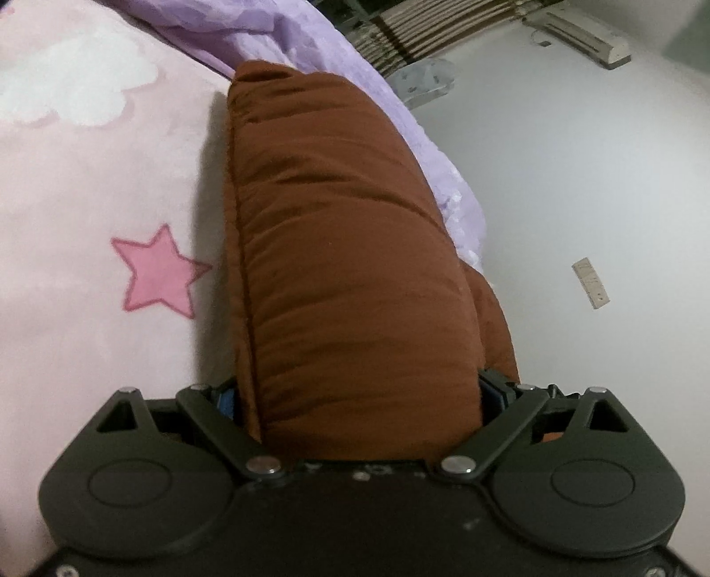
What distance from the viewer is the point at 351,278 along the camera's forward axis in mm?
118

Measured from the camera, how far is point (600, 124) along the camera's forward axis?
1.434m

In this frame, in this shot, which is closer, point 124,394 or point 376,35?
point 124,394

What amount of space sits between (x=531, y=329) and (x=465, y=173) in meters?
1.033

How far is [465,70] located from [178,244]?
108.43 inches

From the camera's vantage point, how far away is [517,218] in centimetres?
162.2

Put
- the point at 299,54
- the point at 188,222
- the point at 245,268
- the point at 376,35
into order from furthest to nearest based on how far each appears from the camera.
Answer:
the point at 376,35 → the point at 299,54 → the point at 188,222 → the point at 245,268

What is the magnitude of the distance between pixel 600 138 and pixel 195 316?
2.150 m

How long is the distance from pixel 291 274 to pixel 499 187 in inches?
74.46

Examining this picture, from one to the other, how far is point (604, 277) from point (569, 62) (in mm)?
1658

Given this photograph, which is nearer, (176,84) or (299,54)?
(176,84)

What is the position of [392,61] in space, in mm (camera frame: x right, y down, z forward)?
(225, -1752, 2127)

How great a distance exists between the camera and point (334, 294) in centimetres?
11.6

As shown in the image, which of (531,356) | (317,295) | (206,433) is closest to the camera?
(206,433)

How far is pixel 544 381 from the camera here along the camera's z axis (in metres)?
1.327

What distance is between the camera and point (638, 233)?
3.972ft

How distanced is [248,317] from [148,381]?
0.059 meters

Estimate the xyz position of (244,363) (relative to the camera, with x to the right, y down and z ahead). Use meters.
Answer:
(-0.044, 0.028, 0.114)

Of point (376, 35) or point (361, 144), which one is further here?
point (376, 35)

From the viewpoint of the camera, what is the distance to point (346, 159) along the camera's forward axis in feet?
0.487

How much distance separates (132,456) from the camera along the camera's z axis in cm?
5.1

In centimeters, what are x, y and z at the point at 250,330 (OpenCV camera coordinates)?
(-4.4, 1.7, 12.2)

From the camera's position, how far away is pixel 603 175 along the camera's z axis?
137.9cm
